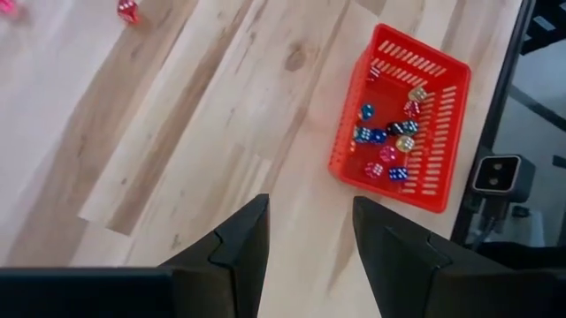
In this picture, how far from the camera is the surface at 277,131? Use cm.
Roughly 28.8 cm.
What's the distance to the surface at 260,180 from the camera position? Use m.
Roughly 0.280 m.
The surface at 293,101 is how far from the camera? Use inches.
Roughly 11.6 in.
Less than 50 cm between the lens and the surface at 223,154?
Yes.
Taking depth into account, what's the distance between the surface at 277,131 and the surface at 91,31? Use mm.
Roughly 188 mm.
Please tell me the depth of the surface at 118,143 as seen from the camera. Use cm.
Roughly 25.0 cm.
